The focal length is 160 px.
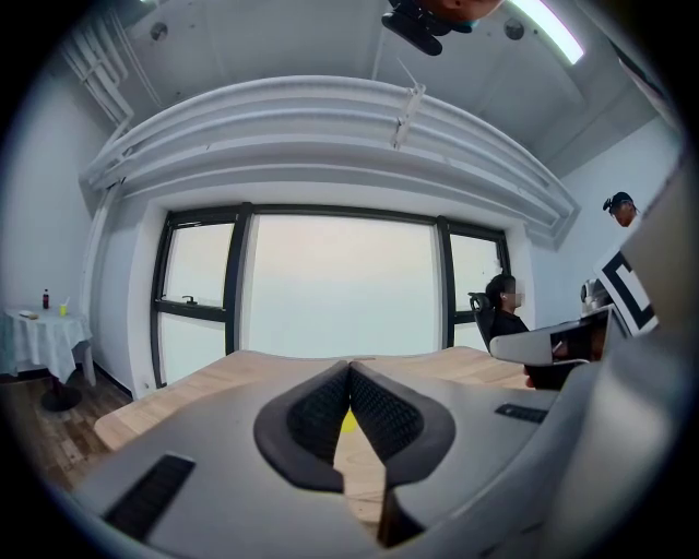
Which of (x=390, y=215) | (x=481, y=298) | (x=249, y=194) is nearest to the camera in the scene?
(x=481, y=298)

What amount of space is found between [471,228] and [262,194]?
181.5 cm

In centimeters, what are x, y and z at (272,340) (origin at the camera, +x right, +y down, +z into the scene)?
(-54.1, 47.3, 108.5)

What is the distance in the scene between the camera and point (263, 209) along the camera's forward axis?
3.833 feet

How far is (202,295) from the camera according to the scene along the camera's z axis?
104.6 centimetres

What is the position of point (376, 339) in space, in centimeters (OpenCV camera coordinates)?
(21.3, 47.6, 116.0)

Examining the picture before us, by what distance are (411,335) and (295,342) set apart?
0.872 meters

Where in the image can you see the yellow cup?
(345, 425)

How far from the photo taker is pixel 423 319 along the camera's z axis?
4.003 feet

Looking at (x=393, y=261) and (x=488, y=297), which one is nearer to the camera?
(x=488, y=297)

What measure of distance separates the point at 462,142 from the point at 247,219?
1.594 metres

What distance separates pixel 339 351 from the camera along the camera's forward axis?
112.1cm

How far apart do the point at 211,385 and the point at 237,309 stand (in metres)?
0.748

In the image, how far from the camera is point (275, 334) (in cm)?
109.4

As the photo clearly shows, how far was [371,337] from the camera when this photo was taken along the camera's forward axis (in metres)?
1.158

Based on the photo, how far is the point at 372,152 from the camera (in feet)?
3.070

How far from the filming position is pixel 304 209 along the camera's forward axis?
119.9 cm

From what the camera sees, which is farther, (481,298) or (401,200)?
(401,200)
